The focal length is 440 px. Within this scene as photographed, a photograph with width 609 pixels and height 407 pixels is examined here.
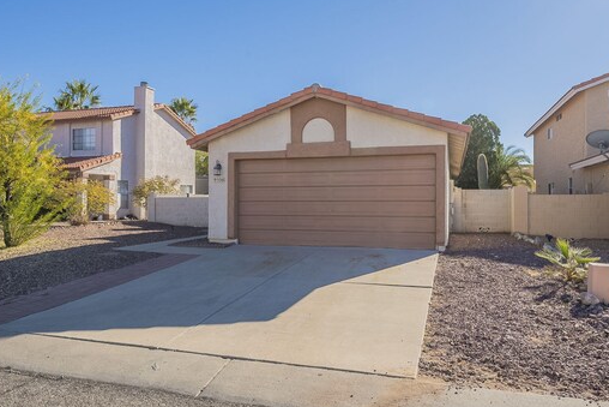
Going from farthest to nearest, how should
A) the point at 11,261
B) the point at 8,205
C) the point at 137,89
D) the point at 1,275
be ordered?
the point at 137,89 > the point at 8,205 > the point at 11,261 > the point at 1,275

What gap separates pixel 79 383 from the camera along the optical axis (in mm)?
3939

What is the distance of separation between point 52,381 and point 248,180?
336 inches

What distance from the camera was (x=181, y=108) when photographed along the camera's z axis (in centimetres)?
3772

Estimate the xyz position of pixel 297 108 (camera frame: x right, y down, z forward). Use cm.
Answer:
(-17, -252, 1164)

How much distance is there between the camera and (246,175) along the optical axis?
1222cm

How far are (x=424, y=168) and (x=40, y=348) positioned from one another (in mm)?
8647

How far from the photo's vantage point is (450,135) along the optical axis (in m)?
10.9

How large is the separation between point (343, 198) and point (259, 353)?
23.7 ft

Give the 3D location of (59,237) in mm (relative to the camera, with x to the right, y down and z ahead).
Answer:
(-8424, 1144, 15295)

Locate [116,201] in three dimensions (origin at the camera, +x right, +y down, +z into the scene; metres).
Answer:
(-9.91, -0.14, 23.44)

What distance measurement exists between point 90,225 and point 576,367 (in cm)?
2027

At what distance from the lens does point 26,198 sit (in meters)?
12.2

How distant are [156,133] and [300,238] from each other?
17254mm

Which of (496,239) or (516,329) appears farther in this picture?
(496,239)

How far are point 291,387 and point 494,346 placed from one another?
220cm

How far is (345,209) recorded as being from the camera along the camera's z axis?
11.3 m

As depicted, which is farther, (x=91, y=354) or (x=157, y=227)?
(x=157, y=227)

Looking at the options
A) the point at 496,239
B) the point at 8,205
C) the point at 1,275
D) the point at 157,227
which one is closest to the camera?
the point at 1,275

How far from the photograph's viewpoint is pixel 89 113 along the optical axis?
80.2 feet

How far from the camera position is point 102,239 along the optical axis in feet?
47.5

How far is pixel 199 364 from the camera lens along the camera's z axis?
4.26 metres

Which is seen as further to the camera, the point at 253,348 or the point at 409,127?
the point at 409,127
